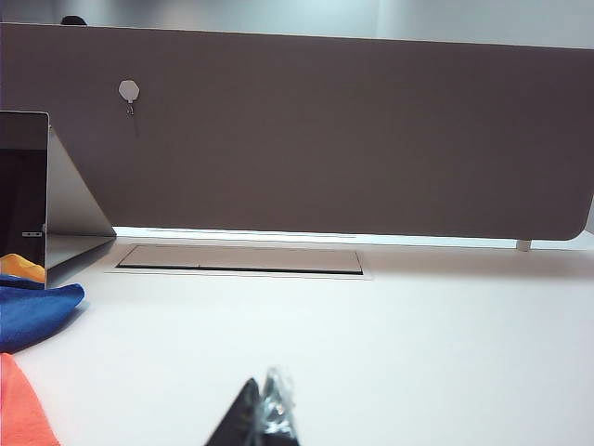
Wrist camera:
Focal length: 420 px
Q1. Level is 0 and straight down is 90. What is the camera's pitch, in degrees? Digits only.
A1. 18

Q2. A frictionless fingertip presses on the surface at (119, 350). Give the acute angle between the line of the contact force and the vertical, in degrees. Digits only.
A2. 0

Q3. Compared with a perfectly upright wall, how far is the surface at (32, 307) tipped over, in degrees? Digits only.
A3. 79

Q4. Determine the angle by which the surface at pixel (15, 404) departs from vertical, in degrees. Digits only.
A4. 84

